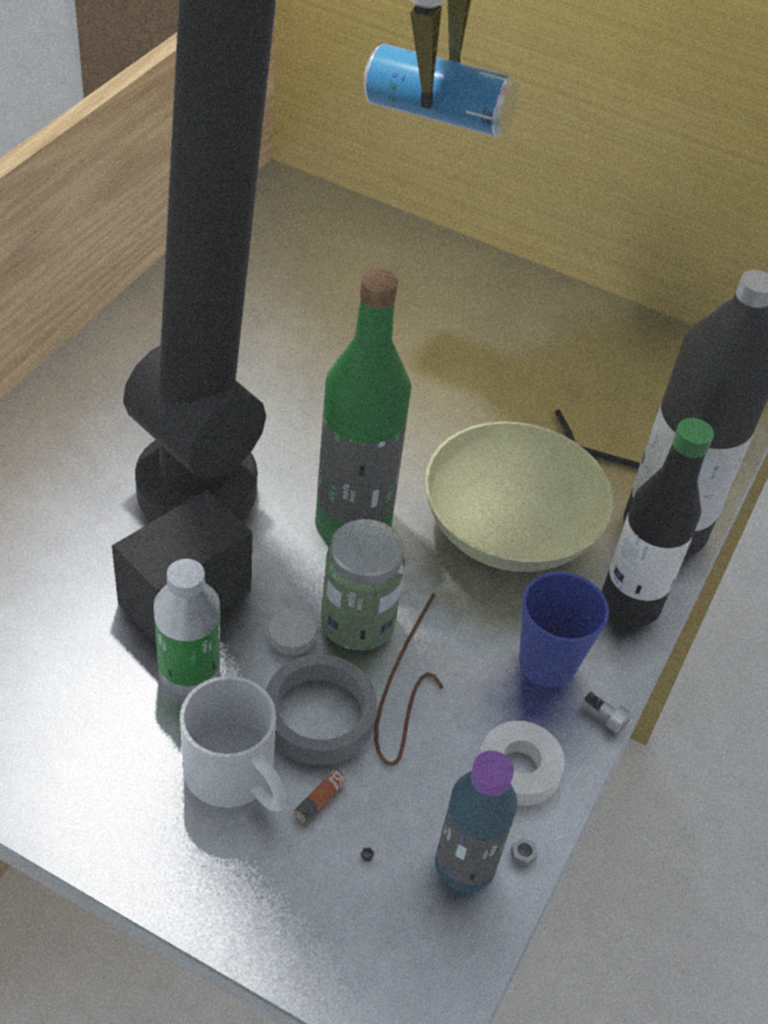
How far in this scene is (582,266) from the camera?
155.6 centimetres

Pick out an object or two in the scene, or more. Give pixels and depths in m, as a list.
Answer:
- bottle (716, 395): 1.130 m
- battery (319, 796): 1.067 m

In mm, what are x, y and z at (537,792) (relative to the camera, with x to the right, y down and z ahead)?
(127, 233, 1081)

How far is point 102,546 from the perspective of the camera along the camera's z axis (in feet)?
4.06

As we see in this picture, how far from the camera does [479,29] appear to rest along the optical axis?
141.9cm

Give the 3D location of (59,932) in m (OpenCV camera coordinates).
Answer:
(-0.452, 0.586, 1.817)

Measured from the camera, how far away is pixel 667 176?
4.673 feet

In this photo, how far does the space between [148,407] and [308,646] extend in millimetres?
260

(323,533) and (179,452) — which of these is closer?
(179,452)

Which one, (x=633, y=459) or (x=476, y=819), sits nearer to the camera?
(x=476, y=819)

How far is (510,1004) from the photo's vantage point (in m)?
1.81

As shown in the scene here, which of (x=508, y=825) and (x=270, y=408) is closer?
(x=508, y=825)

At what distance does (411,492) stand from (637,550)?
259 millimetres

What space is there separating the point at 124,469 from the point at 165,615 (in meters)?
0.28

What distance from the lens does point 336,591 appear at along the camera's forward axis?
1.13 m

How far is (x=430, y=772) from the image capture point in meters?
1.11

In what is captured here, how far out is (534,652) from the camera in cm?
113.9

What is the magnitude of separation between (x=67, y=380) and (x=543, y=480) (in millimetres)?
512
